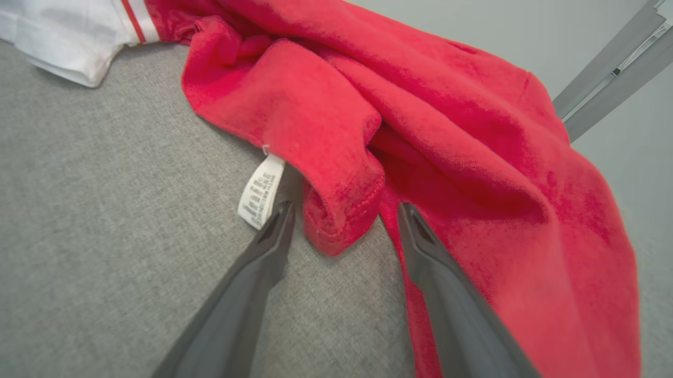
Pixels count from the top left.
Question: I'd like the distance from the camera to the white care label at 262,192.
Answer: Roughly 10.7 cm.

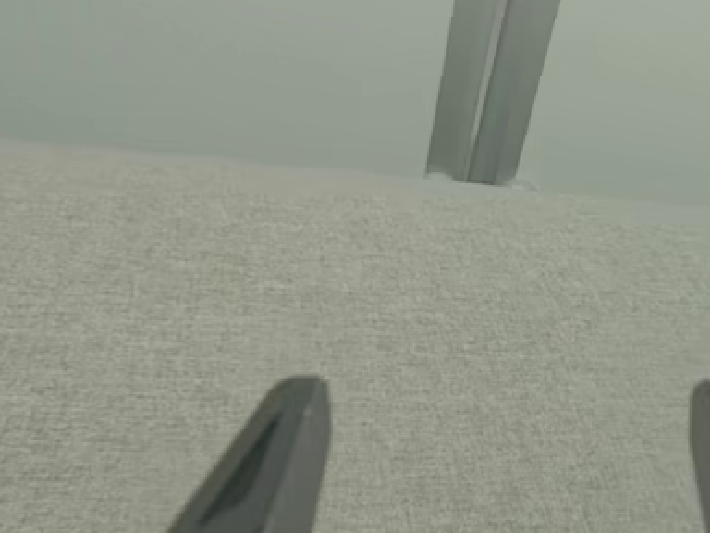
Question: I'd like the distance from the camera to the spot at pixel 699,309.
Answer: Roughly 33.1 cm.

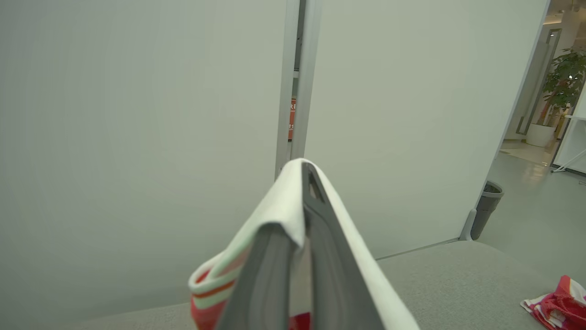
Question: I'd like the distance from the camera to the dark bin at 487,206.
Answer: Roughly 113.7 cm.

